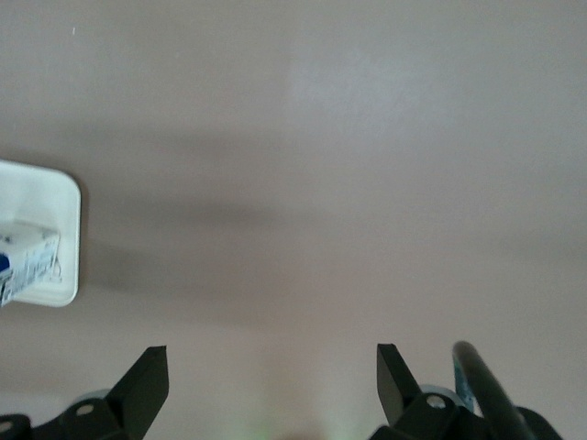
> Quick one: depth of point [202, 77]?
around 477 mm
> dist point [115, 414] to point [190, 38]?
around 472 mm
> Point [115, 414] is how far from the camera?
around 109 mm
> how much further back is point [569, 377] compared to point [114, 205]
around 104 mm
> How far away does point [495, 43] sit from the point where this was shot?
around 470 mm
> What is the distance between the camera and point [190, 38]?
around 463 mm
